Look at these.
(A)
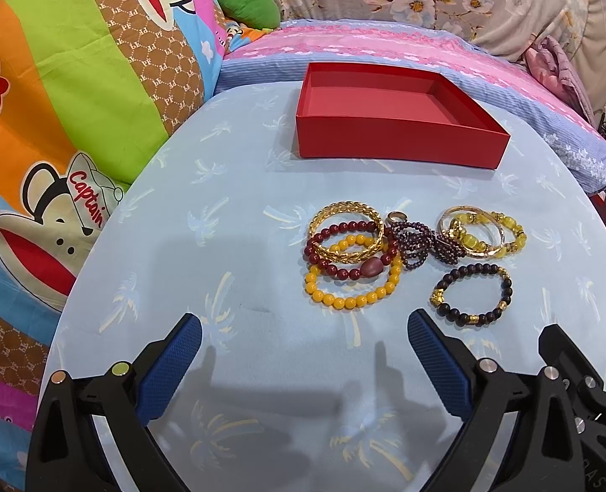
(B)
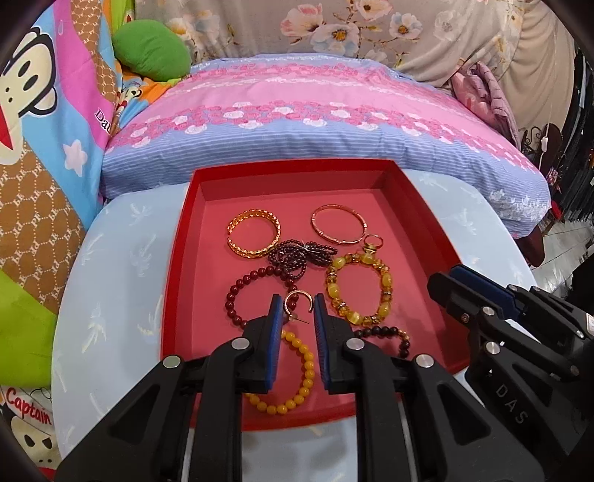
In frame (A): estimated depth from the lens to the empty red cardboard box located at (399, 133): 22.4 cm
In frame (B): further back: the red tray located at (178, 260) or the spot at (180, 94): the spot at (180, 94)
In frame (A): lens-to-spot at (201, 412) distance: 12.5 cm
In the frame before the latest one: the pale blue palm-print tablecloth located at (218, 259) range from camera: 19.2 cm
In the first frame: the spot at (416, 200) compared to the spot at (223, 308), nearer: the spot at (223, 308)
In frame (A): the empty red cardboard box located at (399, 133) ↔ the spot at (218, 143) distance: 21.5 cm
